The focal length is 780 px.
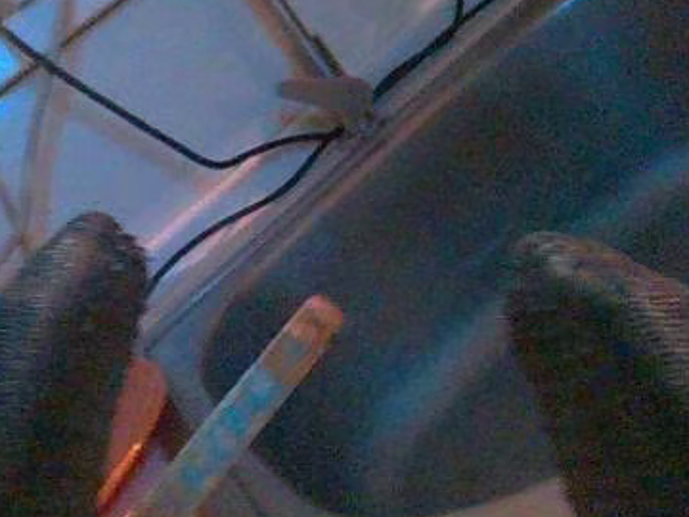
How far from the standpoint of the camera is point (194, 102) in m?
0.578

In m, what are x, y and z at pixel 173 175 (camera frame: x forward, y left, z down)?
(0.586, 0.134, -0.063)

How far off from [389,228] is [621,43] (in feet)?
0.714

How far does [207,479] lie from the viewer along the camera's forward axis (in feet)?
0.500

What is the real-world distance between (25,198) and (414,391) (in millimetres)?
313

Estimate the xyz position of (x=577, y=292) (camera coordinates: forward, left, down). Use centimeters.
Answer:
(8.9, -2.5, 0.4)

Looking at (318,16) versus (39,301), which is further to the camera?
(318,16)

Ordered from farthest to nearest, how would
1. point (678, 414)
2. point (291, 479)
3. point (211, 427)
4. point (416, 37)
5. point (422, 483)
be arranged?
point (416, 37), point (422, 483), point (291, 479), point (211, 427), point (678, 414)

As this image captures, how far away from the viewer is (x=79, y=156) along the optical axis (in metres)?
0.555

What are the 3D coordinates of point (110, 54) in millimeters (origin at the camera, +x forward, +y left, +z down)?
(545, 173, -149)

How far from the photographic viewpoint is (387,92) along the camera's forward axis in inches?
25.35

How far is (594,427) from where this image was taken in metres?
0.086

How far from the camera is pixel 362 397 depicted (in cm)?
54.6

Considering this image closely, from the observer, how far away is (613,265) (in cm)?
9.0

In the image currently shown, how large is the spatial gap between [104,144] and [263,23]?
0.506ft

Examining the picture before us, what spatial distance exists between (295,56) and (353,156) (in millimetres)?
97

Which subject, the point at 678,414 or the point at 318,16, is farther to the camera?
the point at 318,16

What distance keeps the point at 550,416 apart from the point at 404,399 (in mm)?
466

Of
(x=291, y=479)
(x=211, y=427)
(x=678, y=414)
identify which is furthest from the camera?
(x=291, y=479)

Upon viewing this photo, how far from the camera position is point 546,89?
58.4 cm

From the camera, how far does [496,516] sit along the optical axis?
224mm

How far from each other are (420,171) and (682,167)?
7.70 inches

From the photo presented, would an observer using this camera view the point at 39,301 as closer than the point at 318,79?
Yes
